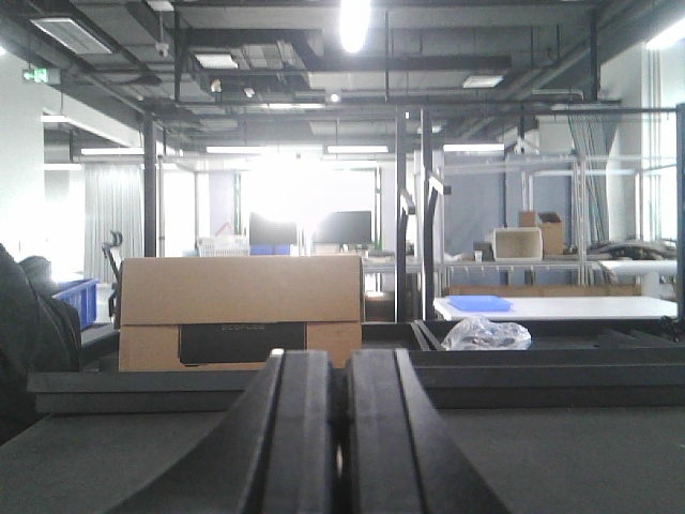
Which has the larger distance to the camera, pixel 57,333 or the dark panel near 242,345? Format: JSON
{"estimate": "pixel 57,333"}
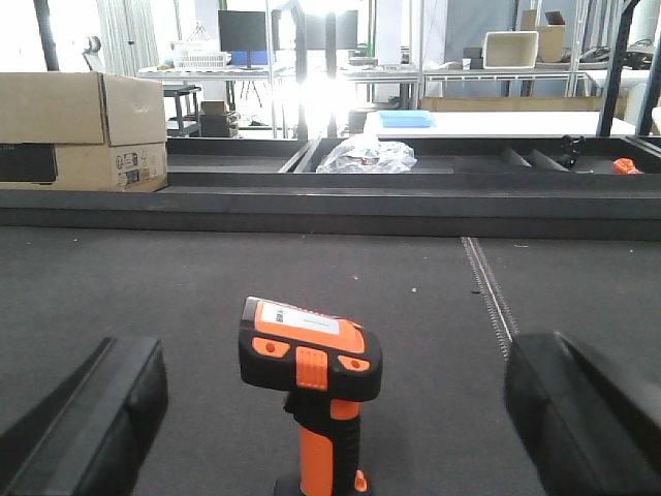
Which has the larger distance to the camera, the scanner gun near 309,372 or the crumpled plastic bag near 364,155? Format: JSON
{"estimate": "crumpled plastic bag"}
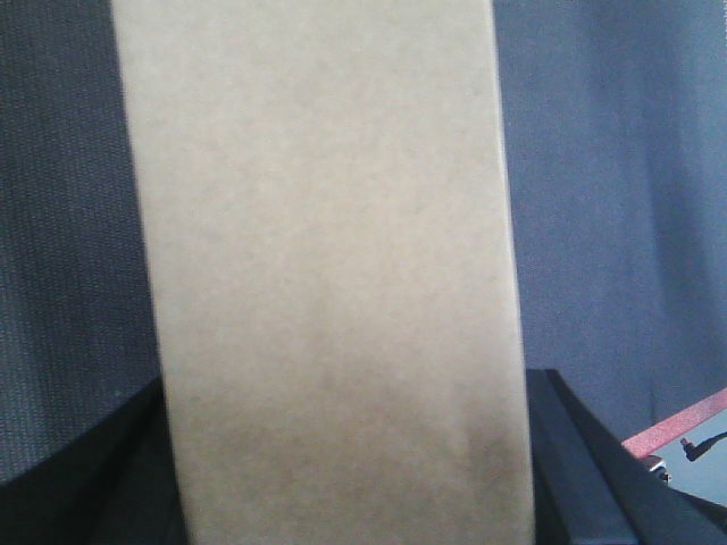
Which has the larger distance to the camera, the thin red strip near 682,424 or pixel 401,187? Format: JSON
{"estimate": "thin red strip near 682,424"}
